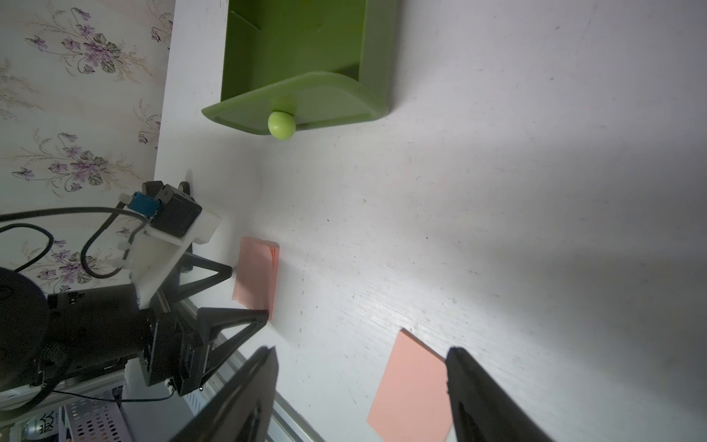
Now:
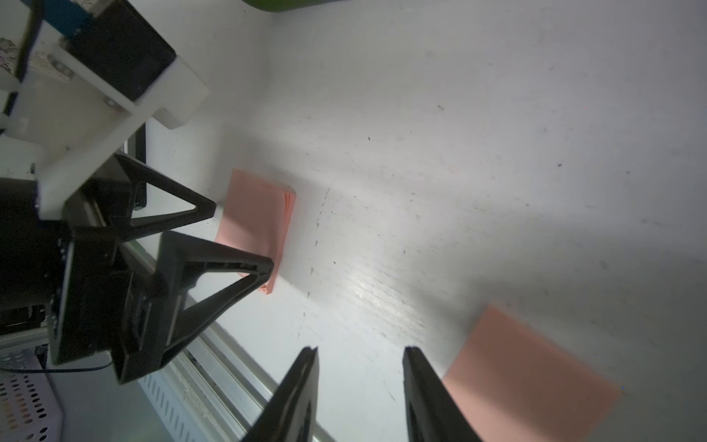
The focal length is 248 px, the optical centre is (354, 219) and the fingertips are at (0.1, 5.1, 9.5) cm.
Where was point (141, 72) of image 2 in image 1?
[184, 224]
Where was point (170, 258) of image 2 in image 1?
[202, 326]
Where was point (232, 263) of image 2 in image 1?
[239, 320]
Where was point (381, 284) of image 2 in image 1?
[342, 320]
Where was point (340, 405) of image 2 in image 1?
[324, 411]
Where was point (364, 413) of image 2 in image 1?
[339, 415]
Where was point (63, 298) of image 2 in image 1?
[152, 349]
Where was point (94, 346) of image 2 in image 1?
[166, 375]
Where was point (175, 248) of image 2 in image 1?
[205, 320]
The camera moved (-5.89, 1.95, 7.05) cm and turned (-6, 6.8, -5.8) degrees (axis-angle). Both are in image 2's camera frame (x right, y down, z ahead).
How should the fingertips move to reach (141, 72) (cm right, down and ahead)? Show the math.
Match in image 1: (184, 224)
Lens distortion: small, but non-square pixels can throw off triangulation
Depth ~ 11.4 cm
Right of the camera ~ -9.8 cm
Down from the camera ~ -6.4 cm
Offset = (right, down, depth) - fingertips = (-9.8, -6.4, 11.4) - (0.1, 5.1, 9.5) = (-9.9, -11.5, 1.9) cm
Between the fingers? no
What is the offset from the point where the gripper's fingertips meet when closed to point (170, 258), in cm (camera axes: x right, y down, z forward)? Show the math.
Match in image 1: (202, 326)
Lens distortion: small, but non-square pixels can throw off triangulation
Depth ~ 11.1 cm
Right of the camera = (x - centre x) * depth / focal length = (170 - 354) * 11.1 / 248 = -8.2 cm
Down from the camera = (y - centre y) * depth / focal length = (258 - 219) * 11.1 / 248 = 1.7 cm
Offset = (right, down, depth) - fingertips = (-8.2, 1.7, 11.1) - (0.1, 5.1, 9.5) = (-8.3, -3.4, 1.6) cm
Between the fingers? no
